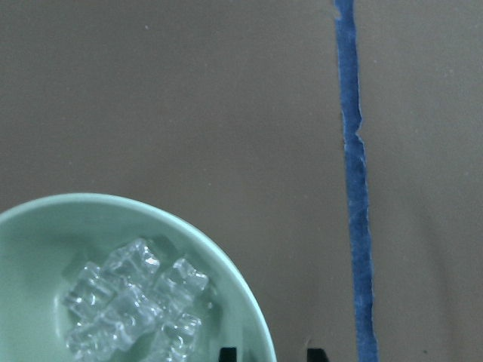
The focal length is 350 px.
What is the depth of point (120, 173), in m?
0.177
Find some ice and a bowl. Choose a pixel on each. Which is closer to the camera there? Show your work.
Ice: pixel (93, 292), depth ~ 16.5 cm
Bowl: pixel (50, 234), depth ~ 14.2 cm
Compare the depths: 14.2 < 16.5
Closer: bowl
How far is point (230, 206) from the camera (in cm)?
17.3
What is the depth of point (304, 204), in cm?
17.0
